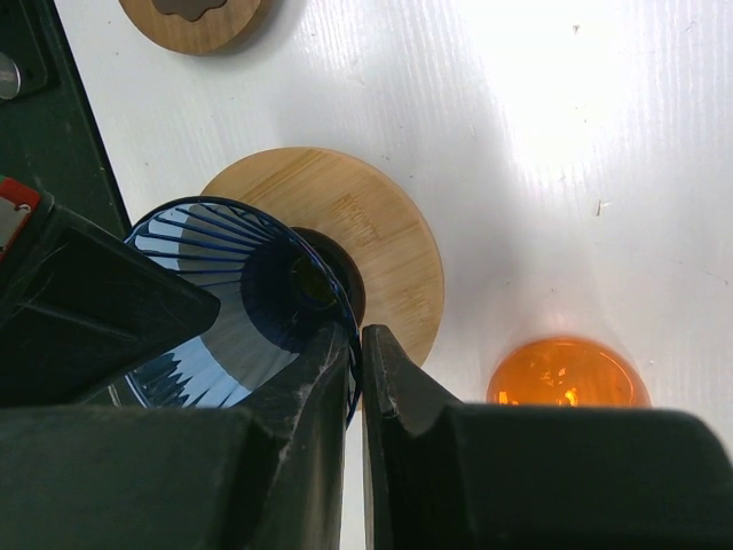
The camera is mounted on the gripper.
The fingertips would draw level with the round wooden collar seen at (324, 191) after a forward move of 5.6 cm.
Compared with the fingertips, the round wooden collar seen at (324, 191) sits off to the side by 1.3 cm left.
